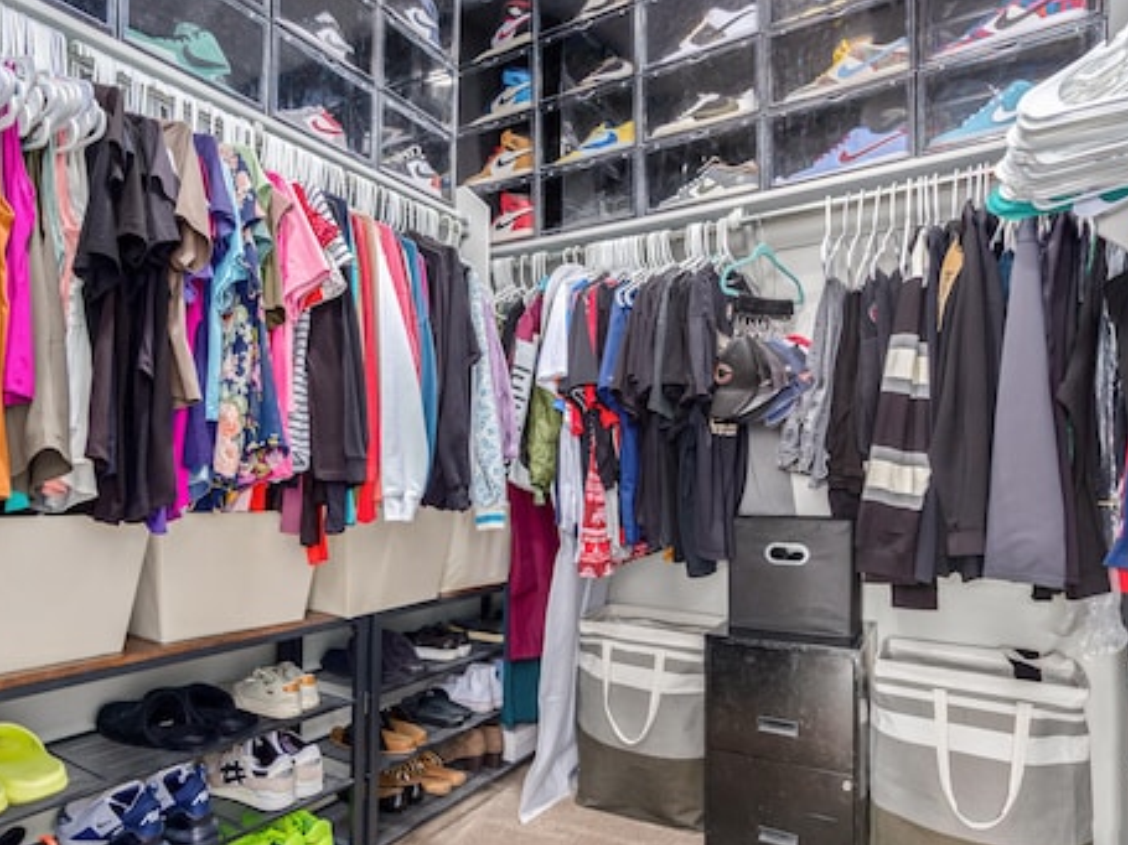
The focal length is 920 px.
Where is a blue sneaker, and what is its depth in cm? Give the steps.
Pixel: (856, 152)
Edge pixels: (784, 179), (906, 135)
Size in the image = √((906 - 784)² + (179 - 135)²) = 130 px
Real size ≈ 25.6 cm
Distance from the camera = focal length × real size / size in the image = 920 × 25.6 / 130 = 181.2 cm
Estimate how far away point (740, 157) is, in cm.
199.3
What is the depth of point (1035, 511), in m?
1.42
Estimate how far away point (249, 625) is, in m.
1.49
